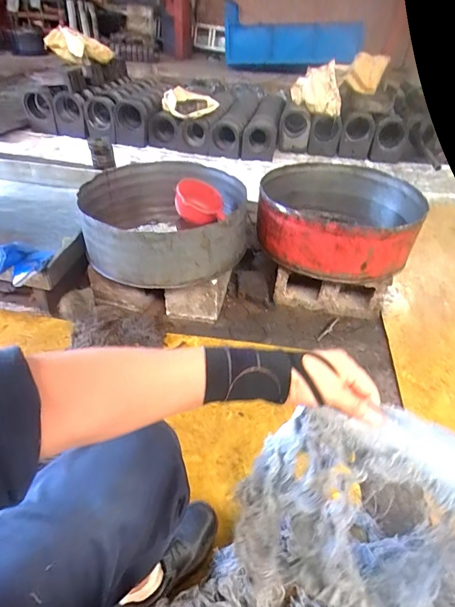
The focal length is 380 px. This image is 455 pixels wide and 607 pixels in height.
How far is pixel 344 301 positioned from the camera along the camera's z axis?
131.0 centimetres

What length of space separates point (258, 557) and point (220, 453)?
392 millimetres

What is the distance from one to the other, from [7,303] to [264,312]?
91.2 cm

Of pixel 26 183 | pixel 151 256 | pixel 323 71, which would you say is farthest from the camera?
pixel 323 71

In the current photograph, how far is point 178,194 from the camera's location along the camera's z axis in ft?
4.241

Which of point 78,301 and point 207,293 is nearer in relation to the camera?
point 207,293

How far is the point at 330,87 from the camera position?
245.3 cm

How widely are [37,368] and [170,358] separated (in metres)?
0.107

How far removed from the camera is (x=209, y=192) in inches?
52.35

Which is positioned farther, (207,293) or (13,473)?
(207,293)

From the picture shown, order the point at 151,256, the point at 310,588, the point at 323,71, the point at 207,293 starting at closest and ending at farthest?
the point at 310,588
the point at 151,256
the point at 207,293
the point at 323,71

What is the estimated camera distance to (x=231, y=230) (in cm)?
114.8

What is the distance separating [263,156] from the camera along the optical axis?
2555mm

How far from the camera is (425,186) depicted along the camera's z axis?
2284mm

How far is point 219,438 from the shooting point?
38.57 inches

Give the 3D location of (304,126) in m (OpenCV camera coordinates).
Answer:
(0.521, -1.188, 2.531)

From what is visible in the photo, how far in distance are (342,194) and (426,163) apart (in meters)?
1.433

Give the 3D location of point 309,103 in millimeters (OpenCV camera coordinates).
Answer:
(540, -1324, 2491)

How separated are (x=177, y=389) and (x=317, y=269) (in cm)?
91.4

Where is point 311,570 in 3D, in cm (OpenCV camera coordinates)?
(12.3, 39.4, 55.5)

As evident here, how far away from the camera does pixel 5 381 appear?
26.8 centimetres

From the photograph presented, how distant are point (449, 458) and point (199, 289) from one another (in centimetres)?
91.9

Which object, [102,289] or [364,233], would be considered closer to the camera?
[364,233]
